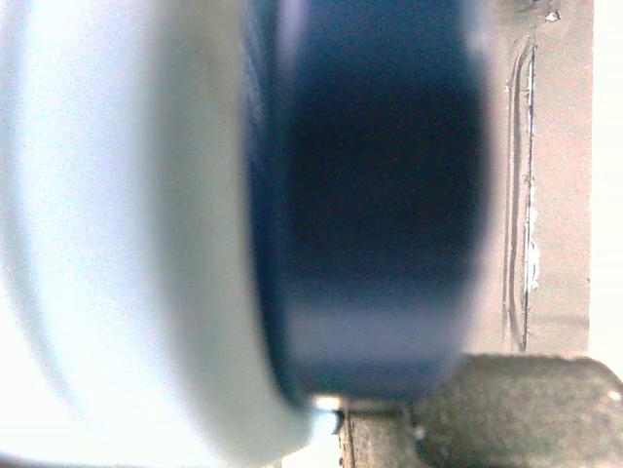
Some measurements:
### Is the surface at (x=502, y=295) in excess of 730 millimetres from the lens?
No.

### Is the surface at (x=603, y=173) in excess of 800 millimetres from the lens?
No.

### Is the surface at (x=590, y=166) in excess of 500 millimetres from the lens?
No.

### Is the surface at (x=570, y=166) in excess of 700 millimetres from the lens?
No.

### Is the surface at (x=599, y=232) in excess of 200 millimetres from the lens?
Yes.

